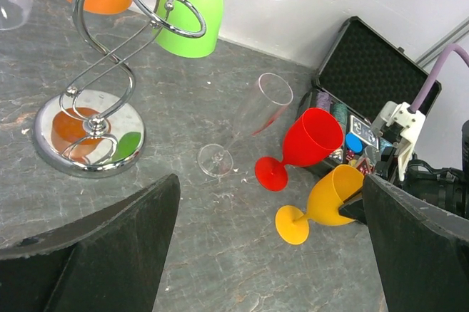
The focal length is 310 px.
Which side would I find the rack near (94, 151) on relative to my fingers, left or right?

Pretty sure it's left.

